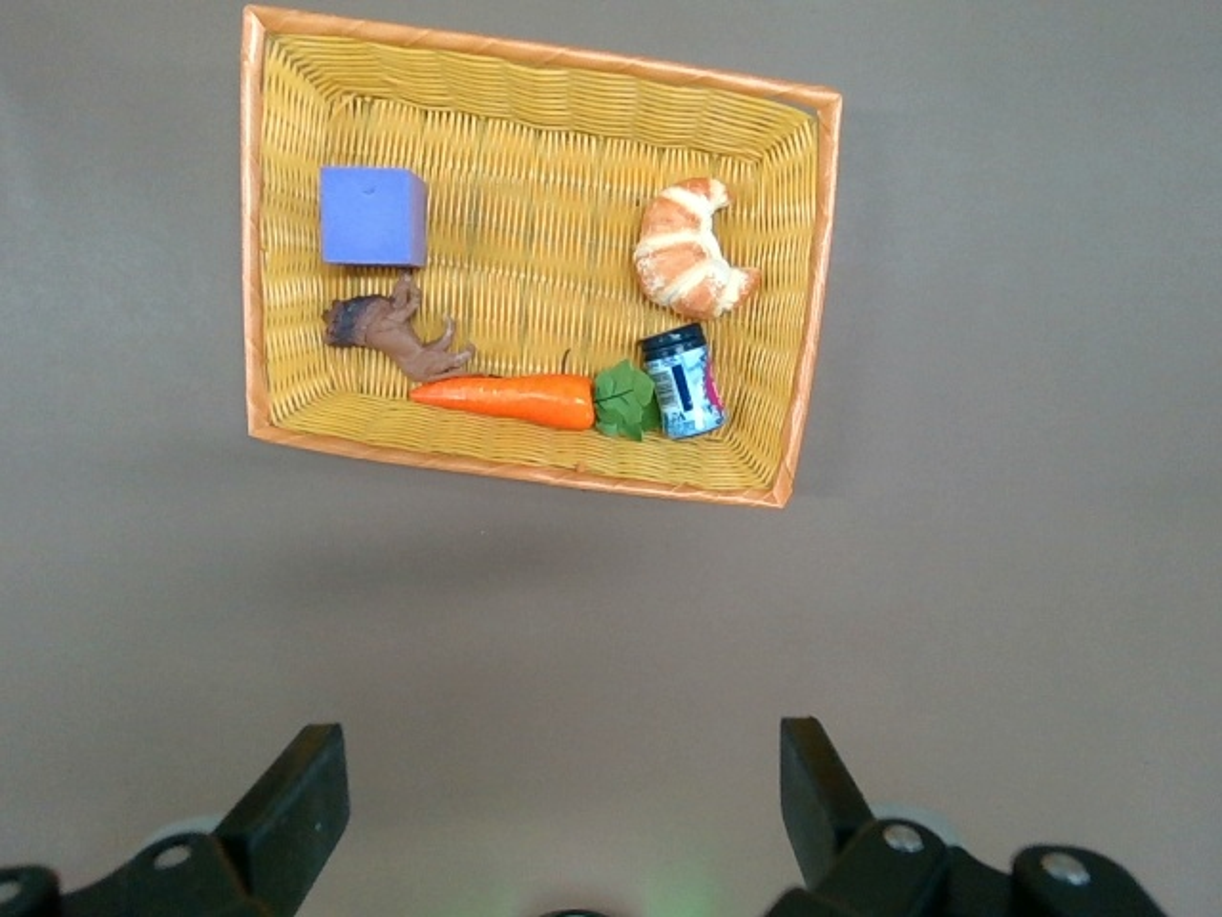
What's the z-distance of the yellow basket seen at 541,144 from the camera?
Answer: Roughly 54.2 centimetres.
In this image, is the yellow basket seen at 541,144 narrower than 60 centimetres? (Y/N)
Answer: Y.
